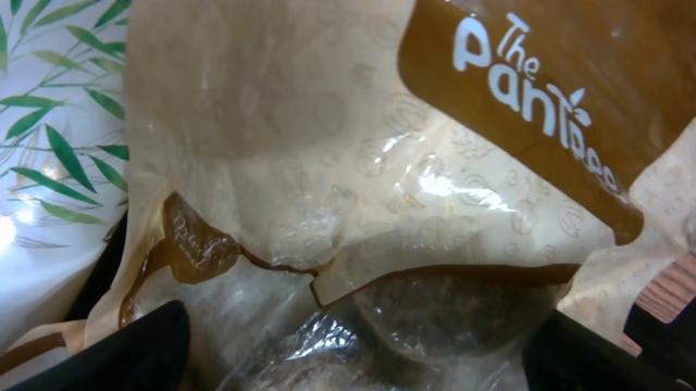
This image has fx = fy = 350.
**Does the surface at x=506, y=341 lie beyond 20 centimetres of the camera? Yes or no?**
no

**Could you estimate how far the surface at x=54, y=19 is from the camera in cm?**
7.7 centimetres

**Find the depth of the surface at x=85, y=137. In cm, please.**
8.2 centimetres

